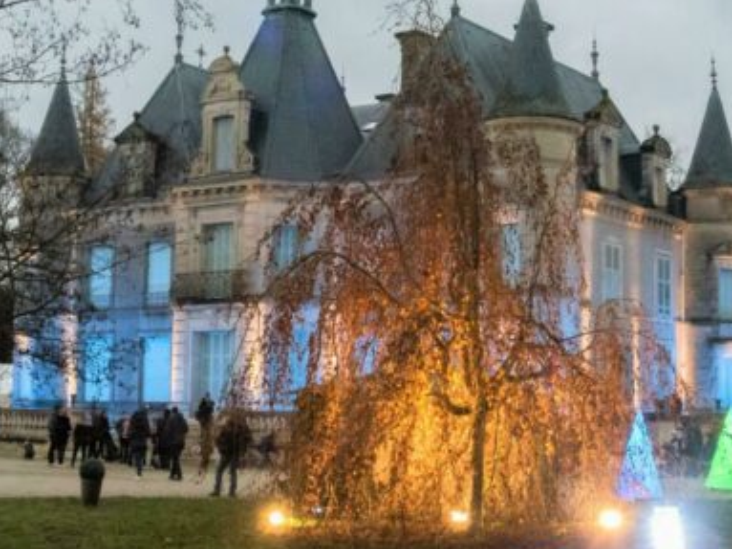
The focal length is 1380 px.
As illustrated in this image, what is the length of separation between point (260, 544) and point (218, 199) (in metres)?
23.5

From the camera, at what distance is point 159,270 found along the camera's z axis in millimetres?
39990

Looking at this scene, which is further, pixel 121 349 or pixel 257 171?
pixel 257 171

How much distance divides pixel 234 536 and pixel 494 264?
428 cm

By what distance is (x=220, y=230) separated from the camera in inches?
1508

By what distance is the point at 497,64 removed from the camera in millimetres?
38098

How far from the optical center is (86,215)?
28.2ft

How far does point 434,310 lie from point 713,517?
22.0ft

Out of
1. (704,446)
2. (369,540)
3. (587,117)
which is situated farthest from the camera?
(587,117)

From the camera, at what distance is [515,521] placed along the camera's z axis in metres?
15.2

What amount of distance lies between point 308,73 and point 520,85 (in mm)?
7671

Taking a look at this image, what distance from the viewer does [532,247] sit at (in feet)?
54.2

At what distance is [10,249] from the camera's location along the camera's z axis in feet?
28.2

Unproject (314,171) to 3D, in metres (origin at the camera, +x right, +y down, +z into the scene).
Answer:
(-1.36, -2.79, 37.47)

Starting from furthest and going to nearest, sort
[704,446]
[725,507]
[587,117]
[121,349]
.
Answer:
[587,117], [704,446], [725,507], [121,349]

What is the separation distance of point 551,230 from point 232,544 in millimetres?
5157

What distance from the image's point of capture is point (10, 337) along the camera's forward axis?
8.64 metres

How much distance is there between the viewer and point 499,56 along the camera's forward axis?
38715 millimetres

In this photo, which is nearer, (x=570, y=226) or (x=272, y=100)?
(x=570, y=226)

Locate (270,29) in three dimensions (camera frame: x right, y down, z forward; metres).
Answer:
(-2.73, -7.11, 40.48)

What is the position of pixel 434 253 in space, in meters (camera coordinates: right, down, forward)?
(0.79, -0.24, 15.55)

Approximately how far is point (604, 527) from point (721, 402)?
25.2 m

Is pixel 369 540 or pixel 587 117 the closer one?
pixel 369 540
